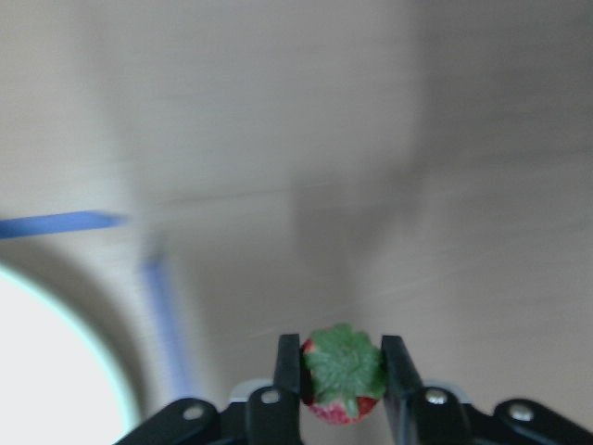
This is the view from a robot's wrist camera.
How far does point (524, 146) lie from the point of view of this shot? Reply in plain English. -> It's 8.3 inches away.
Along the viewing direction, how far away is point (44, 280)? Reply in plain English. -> 8.5 inches or so.
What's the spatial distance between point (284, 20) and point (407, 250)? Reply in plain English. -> Estimated: 4.9 inches.
